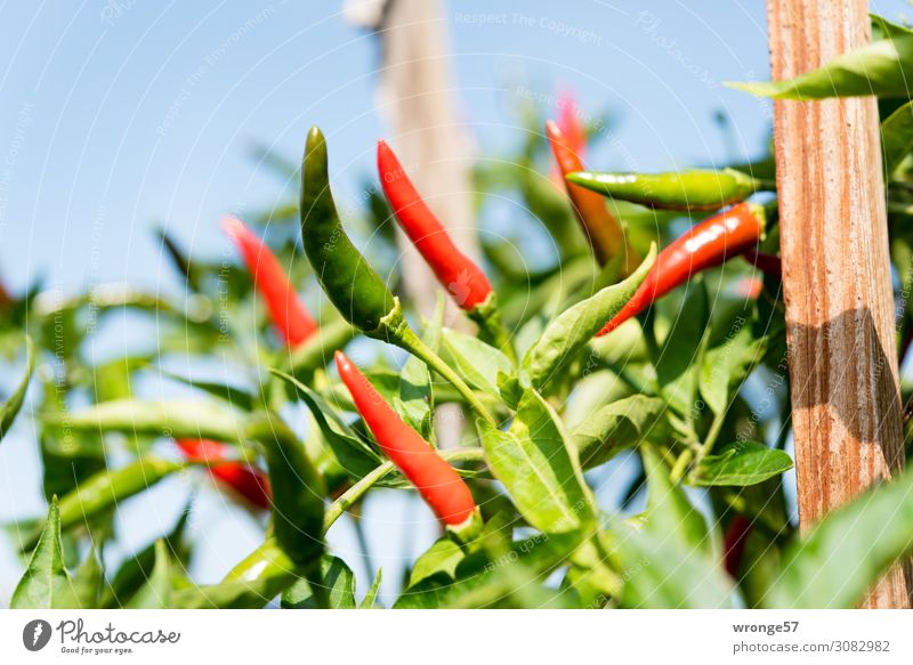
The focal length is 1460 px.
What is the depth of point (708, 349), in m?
0.451
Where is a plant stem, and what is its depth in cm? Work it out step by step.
Position in the image: (710, 437)
Edges: (696, 463), (724, 410)
Size in the image = √((724 - 696)² + (463 - 410)²) = 60 px
Real size ≈ 1.8 cm
Distance from the camera = focal length · real size / size in the image = 1460 · 1.8 / 60 = 43.8 cm
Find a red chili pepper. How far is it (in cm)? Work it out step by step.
Position in the image: (409, 449)
Edges: (336, 354), (466, 520)
Size in the image = √((466 - 336)² + (520 - 354)²) = 211 px
Real size ≈ 5.8 cm
Distance from the camera = focal length · real size / size in the image = 1460 · 5.8 / 211 = 40.1 cm
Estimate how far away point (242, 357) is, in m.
0.587
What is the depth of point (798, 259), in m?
0.400
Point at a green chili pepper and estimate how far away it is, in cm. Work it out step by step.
Position in the image: (338, 245)
Edges: (308, 134), (370, 332)
Size in the image = √((370 - 308)² + (332 - 134)²) = 207 px
Real size ≈ 5.4 cm
Distance from the camera = focal length · real size / size in the image = 1460 · 5.4 / 207 = 38.1 cm
